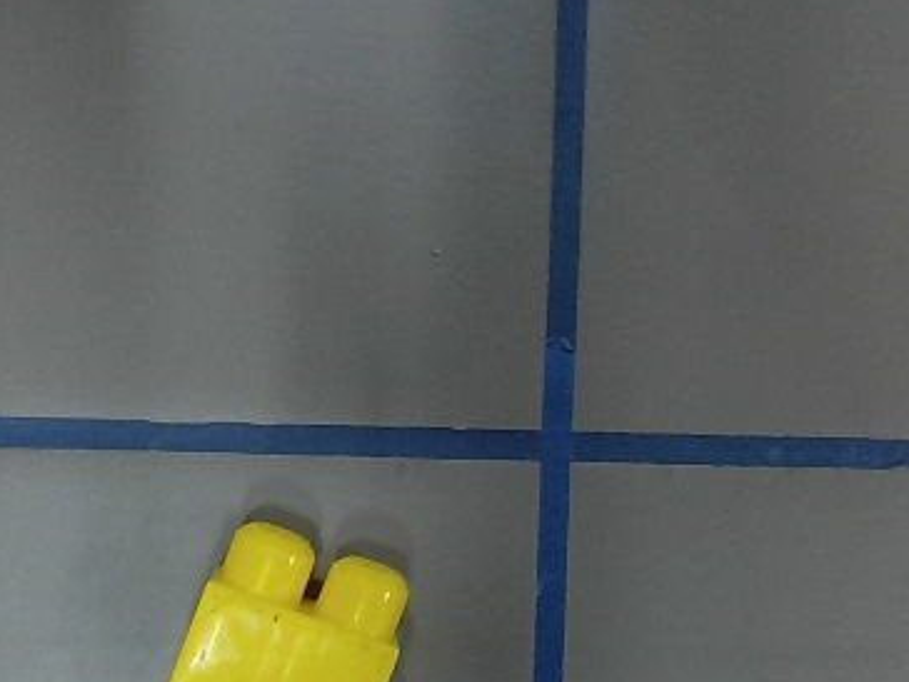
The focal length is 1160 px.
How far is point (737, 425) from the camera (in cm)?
38.8
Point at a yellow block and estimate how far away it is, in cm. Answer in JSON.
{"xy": [275, 658], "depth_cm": 35.2}
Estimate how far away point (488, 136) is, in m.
0.373
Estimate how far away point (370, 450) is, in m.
0.380
